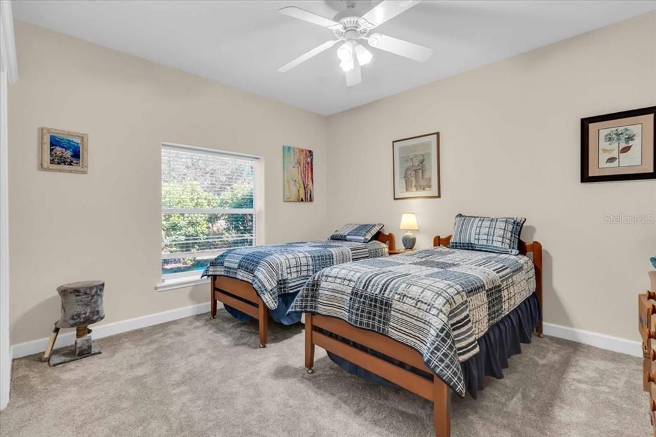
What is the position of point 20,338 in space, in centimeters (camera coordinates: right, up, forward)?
(-237, -92, 237)

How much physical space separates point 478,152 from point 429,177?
1.95 feet

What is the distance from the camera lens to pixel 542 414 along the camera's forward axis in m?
1.65

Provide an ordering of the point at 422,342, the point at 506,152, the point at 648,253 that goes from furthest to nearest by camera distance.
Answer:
1. the point at 506,152
2. the point at 648,253
3. the point at 422,342

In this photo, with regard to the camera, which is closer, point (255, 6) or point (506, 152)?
point (255, 6)

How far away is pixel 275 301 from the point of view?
2508 mm

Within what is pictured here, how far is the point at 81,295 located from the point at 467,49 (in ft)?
12.6

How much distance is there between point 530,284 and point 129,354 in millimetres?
3272

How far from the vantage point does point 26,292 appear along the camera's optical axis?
7.91ft

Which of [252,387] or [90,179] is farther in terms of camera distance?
[90,179]

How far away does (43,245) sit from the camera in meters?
2.49

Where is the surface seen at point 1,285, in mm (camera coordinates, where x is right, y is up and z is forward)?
(-1848, -379, 1743)

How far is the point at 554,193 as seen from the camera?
277cm

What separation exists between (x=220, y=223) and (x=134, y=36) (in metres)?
1.98

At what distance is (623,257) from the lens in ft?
8.04

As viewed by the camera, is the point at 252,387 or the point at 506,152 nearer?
the point at 252,387

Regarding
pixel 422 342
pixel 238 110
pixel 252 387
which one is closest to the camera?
pixel 422 342

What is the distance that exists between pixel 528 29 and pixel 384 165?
2.00m

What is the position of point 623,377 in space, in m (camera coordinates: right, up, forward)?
(1.94, -1.05, 2.03)

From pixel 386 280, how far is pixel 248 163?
289cm

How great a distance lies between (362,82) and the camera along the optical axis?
11.8ft

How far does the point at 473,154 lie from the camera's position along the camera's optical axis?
10.8ft

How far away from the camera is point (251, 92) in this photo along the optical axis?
3877 millimetres
